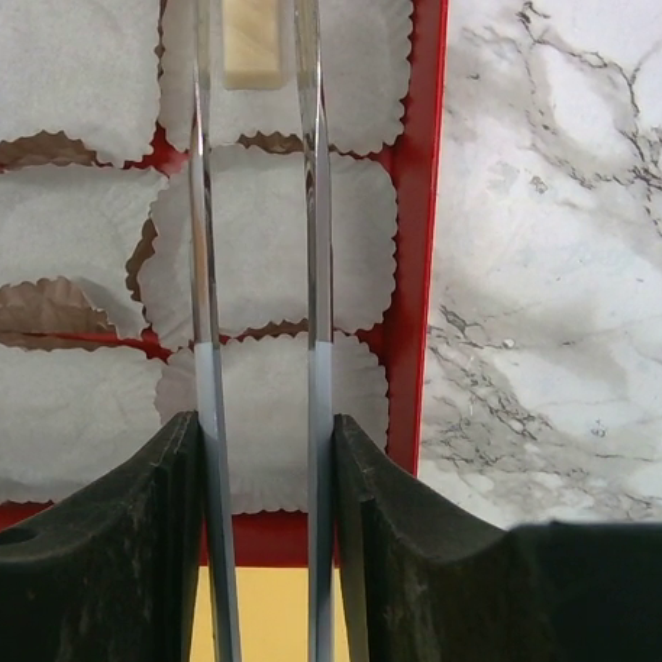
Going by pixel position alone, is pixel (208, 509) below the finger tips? yes
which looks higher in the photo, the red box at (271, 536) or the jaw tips the jaw tips
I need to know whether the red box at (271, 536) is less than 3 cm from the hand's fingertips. no
